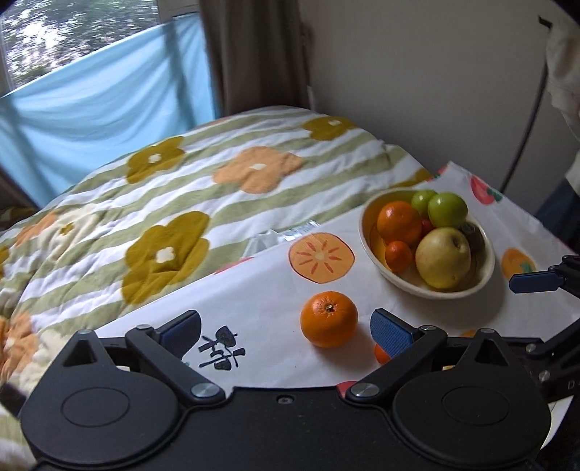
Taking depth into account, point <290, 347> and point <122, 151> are 1.44 m apart.
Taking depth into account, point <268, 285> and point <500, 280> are 0.33 m apart.
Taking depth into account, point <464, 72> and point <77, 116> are 1.69 m apart.
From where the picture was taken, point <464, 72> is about 0.60 m away.
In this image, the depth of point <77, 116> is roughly 0.94 m.
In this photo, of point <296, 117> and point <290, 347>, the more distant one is point <296, 117>.
